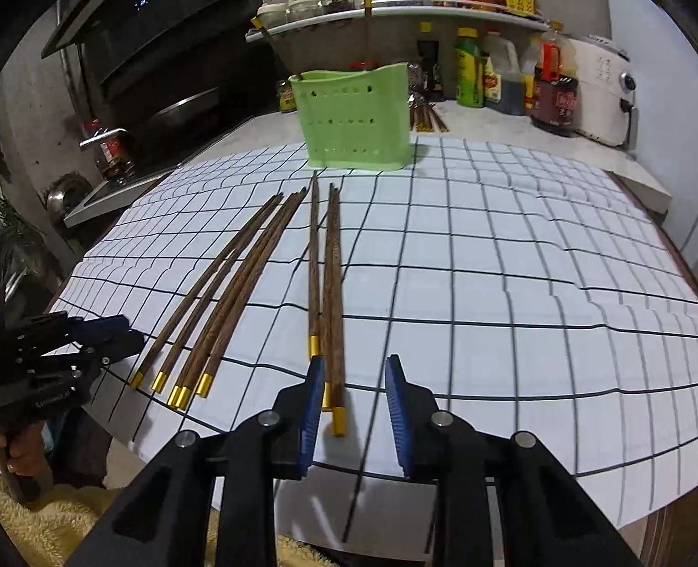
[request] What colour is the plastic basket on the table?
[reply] The plastic basket is light green.
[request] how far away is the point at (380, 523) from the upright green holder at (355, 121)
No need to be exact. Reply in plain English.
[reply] About 15 inches.
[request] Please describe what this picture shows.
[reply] A black two-fingered gripper is positioned over a table on which several chopsticks lie near a plastic basket, with bottles and an appliance on a counter in the background.
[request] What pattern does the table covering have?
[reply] A grid of dark lines
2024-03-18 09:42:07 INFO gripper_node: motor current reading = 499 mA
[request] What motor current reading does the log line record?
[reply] The log line records a motor current reading of 499 mA.
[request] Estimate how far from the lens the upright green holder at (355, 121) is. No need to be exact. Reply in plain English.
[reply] About 12 inches.
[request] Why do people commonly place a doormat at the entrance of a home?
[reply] People place a doormat at the entrance so that dirt and moisture can be wiped from shoes before entering.
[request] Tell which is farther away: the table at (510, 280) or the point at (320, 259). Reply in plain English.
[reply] I think the point at (320, 259).
